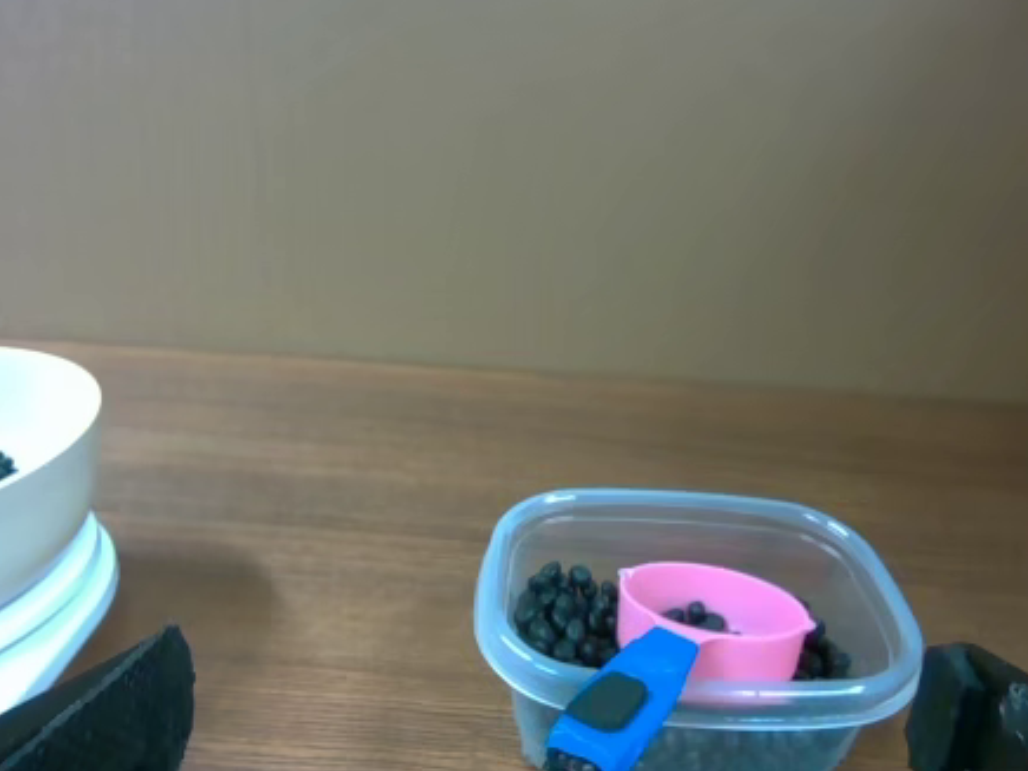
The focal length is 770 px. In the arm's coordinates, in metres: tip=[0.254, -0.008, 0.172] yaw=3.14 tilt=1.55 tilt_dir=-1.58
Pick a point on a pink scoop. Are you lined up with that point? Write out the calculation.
Pink scoop: at (748, 656)
Spot straight below the gripper: below the image
Error right in the image ≈ 0.072 m
Error up in the image ≈ 0.128 m
Image right, in the arm's axes = (cos(yaw), sin(yaw)) = (cos(3.14), sin(3.14)) = (-1.000, 0.002)
Image up, in the arm's axes = (-sin(yaw), cos(yaw)) = (-0.002, -1.000)
Move = error right * image right + error up * image up = 0.072 * (-1.000, 0.002) + 0.128 * (-0.002, -1.000) = (-0.072, -0.128) m
Goal = tip + move = (0.254, -0.008) + (-0.072, -0.128) = (0.182, -0.136) m
Distance to move = sqrt((-0.072)^2 + (-0.128)^2) = 0.147 m
Lined up (within 0.02 m)? 0.147 >= 0.02, so no
